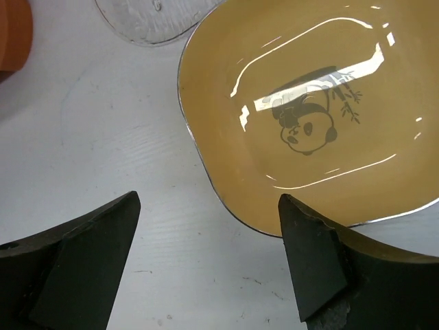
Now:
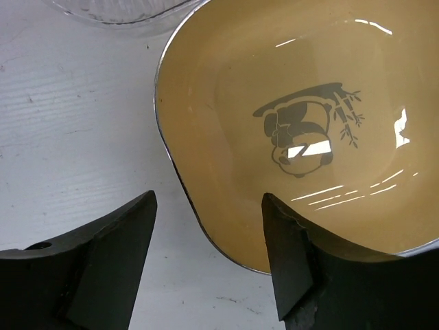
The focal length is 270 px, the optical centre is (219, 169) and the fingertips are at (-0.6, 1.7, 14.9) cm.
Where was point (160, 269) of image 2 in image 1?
[195, 245]
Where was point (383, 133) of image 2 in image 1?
[383, 106]
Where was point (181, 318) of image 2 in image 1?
[213, 297]
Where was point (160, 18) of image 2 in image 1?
[187, 34]
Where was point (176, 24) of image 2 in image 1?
[192, 32]
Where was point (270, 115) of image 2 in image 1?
[276, 100]
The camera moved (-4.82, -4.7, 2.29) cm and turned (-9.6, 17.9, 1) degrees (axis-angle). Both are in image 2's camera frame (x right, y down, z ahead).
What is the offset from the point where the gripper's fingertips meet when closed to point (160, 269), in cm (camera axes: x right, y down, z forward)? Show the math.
Same point in image 1: (195, 245)
Lens distortion: small
Corrected for the turn = (195, 245) rotated by (9.6, -17.9, -1) degrees = (108, 203)
Disparity in y = 203 − 269 = -66 px
Pixels from centre = 203 − 169 = 34 px
Depth = (focal length × move down − pixels from centre × move ahead) ÷ disparity = (270 × (-4.7) − 34 × 2.29) ÷ (-66) = (-1269 − 77.86) ÷ (-66) = -1346.86 ÷ (-66) = 20.4 cm
Right of the camera ≈ -4.6 cm
Down from the camera ≈ 7.7 cm
Offset = (right, down, depth) − fingertips = (-4.6, 7.7, 20.4) − (-0.6, 1.7, 14.9) = (-4.0, 6.0, 5.5) cm
Is that point where the fingertips would close? no
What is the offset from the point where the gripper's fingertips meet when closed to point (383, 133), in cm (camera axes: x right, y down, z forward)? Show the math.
Same point in image 1: (383, 106)
Lens distortion: small
Corrected for the turn = (383, 106) rotated by (9.6, -17.9, -1) degrees = (287, 65)
Disparity in x = 287 − 383 = -96 px
Pixels from centre = 287 − 219 = 68 px
Depth = (focal length × move right − pixels from centre × move ahead) ÷ disparity = (270 × (-4.82) − 68 × 2.29) ÷ (-96) = (-1301.4 − 155.72) ÷ (-96) = -1457.12 ÷ (-96) = 15.2 cm
Right of the camera ≈ 9.4 cm
Down from the camera ≈ -2.1 cm
Offset = (right, down, depth) − fingertips = (9.4, -2.1, 15.2) − (-0.6, 1.7, 14.9) = (10.0, -3.8, 0.3) cm
Is that point where the fingertips would close? no
